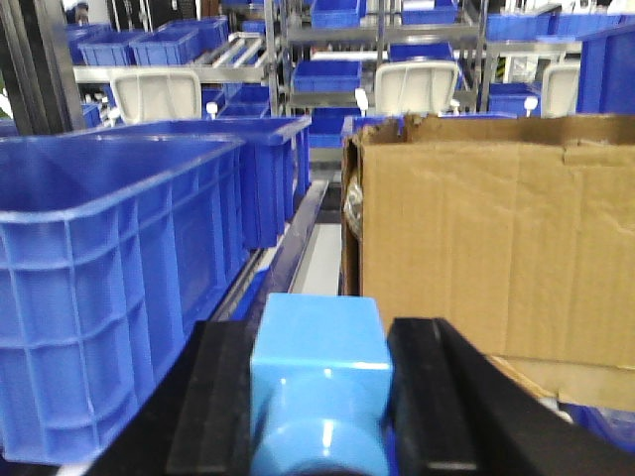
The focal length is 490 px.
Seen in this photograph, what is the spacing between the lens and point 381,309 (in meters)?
0.38

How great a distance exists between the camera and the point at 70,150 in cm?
68.7

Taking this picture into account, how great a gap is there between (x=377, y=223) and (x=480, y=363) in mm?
268

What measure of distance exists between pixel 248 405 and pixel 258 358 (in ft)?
0.03

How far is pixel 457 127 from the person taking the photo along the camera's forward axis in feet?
1.95

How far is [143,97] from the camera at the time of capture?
2.38m

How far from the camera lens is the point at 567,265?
1.116 ft

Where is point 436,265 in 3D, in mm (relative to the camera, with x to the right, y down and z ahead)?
(85, 31, 360)

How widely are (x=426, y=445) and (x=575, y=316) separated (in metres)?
0.31

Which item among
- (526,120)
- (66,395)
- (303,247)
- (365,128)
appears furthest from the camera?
(303,247)

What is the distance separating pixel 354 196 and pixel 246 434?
0.941ft

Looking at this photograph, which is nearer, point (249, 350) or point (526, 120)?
point (249, 350)

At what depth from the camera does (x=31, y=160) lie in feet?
2.25

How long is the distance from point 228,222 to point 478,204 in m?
0.32

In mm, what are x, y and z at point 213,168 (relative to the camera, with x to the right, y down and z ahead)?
(-110, -57, 511)

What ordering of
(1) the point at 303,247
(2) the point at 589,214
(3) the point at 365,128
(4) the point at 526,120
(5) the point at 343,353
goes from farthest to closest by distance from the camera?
1. (1) the point at 303,247
2. (4) the point at 526,120
3. (3) the point at 365,128
4. (2) the point at 589,214
5. (5) the point at 343,353

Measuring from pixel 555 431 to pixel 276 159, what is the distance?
0.64 metres

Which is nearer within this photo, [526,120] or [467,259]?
[467,259]

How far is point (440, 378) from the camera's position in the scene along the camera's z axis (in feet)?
0.31

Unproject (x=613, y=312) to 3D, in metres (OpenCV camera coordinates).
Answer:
(0.201, 0.062, 0.341)

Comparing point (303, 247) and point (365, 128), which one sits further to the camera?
point (303, 247)

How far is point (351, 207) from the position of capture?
1.202 feet

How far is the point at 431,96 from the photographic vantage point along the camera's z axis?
2319 millimetres
